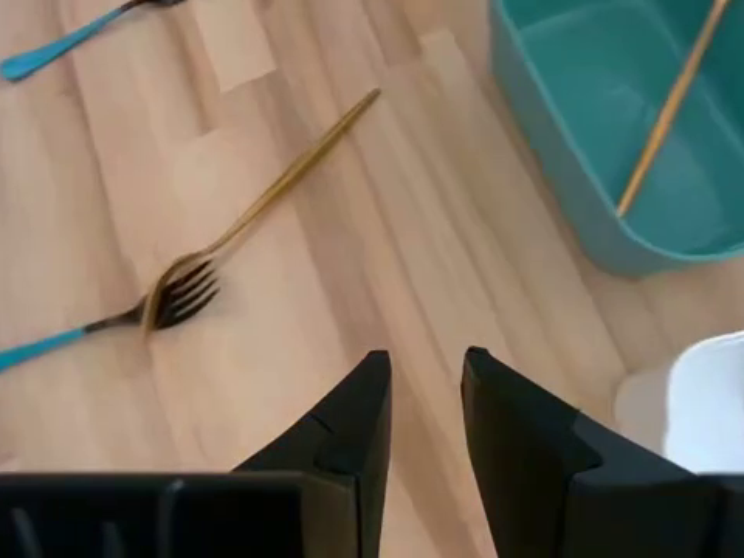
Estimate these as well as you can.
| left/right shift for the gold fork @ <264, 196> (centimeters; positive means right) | -8.7 |
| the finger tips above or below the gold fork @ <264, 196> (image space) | below |
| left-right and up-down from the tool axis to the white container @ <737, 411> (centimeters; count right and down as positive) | (+17.7, +10.2) |
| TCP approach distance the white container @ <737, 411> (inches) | 5.0 |
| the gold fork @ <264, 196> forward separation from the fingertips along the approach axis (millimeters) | 221 |
